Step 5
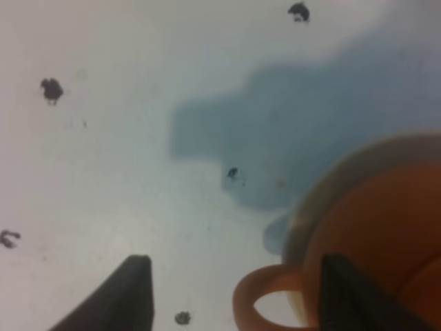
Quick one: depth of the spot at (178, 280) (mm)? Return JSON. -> {"answer_mm": 188}
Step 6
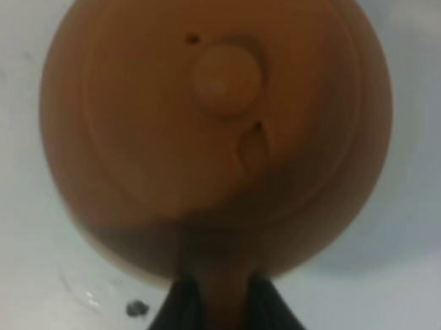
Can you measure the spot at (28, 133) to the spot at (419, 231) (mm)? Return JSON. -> {"answer_mm": 144}
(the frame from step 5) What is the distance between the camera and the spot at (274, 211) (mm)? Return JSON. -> {"answer_mm": 180}
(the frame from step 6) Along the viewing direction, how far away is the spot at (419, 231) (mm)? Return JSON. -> {"answer_mm": 189}
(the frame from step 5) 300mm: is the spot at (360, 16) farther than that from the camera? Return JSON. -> {"answer": false}
